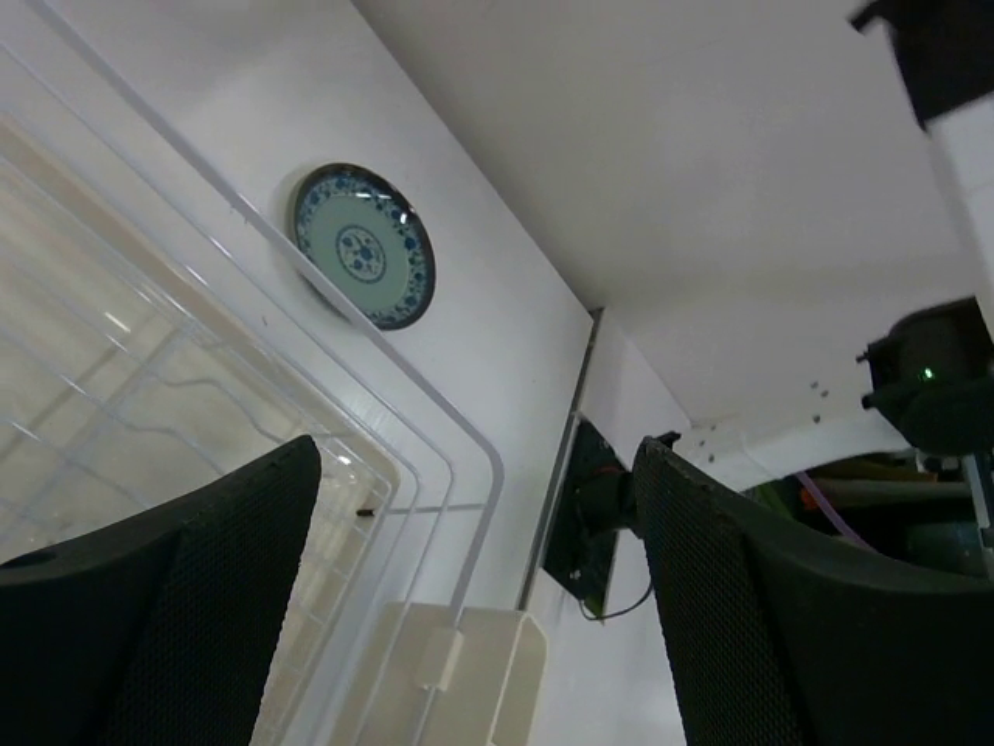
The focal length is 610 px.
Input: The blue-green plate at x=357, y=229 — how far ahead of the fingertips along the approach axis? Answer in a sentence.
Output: The forward offset of the blue-green plate from the gripper's fingertips along the tool axis is 35.6 centimeters.
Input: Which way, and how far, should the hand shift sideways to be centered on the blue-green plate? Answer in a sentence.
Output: The off-center distance of the blue-green plate from the gripper centerline is 11.9 centimeters left.
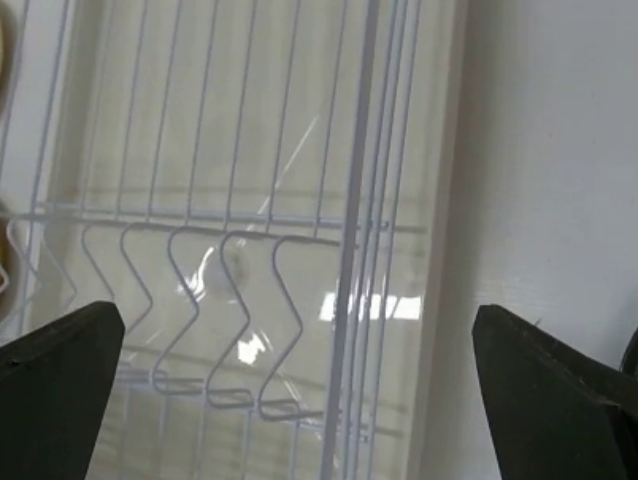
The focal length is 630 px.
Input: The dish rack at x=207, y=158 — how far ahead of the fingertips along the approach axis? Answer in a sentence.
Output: The forward offset of the dish rack from the gripper's fingertips along the tool axis is 23.1 centimeters.
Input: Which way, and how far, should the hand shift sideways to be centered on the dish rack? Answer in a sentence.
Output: The off-center distance of the dish rack from the gripper centerline is 7.1 centimeters left.
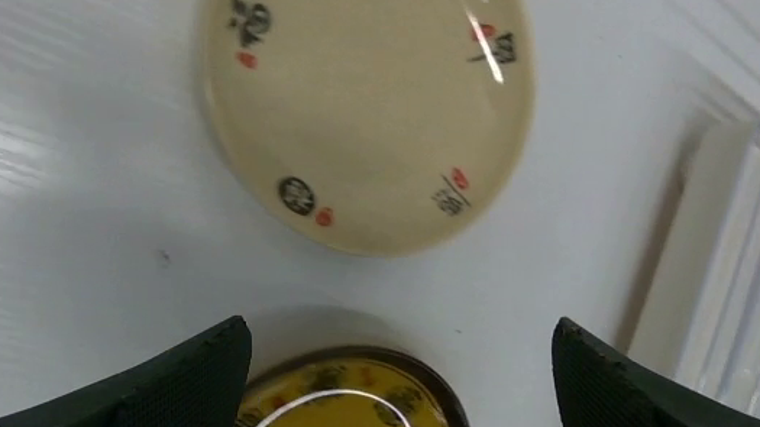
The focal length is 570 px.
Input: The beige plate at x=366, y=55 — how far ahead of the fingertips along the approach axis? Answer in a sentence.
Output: The forward offset of the beige plate at x=366, y=55 from the gripper's fingertips along the tool axis is 13.8 centimeters.
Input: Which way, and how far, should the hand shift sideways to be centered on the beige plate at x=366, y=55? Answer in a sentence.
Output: The off-center distance of the beige plate at x=366, y=55 from the gripper centerline is 1.8 centimeters left.
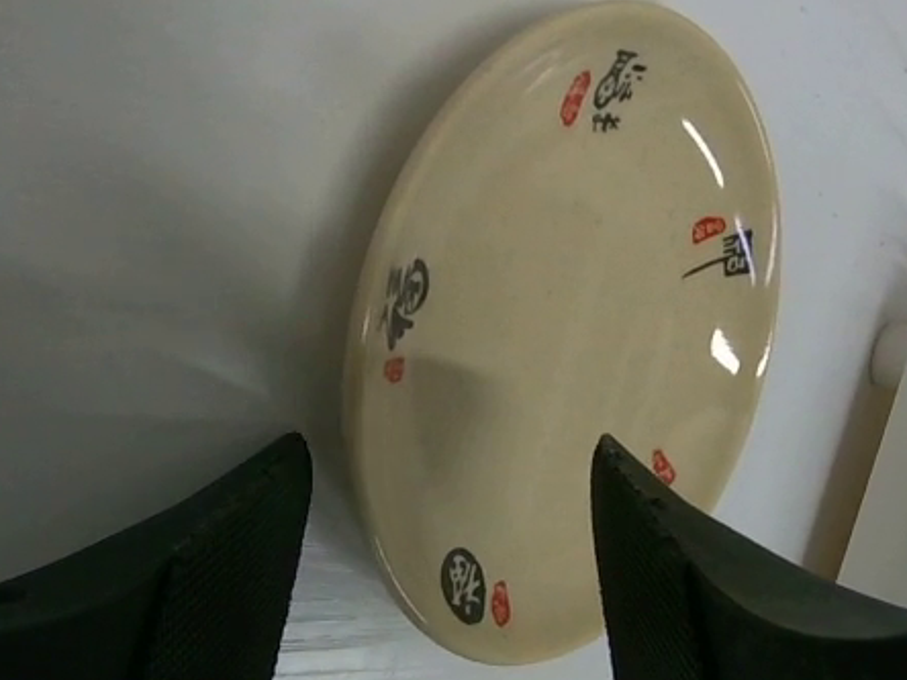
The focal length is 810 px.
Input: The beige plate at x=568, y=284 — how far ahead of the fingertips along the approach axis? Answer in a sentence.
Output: The forward offset of the beige plate from the gripper's fingertips along the tool axis is 5.1 centimeters.
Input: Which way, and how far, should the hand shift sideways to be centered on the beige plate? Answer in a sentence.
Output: The off-center distance of the beige plate from the gripper centerline is 2.7 centimeters right.
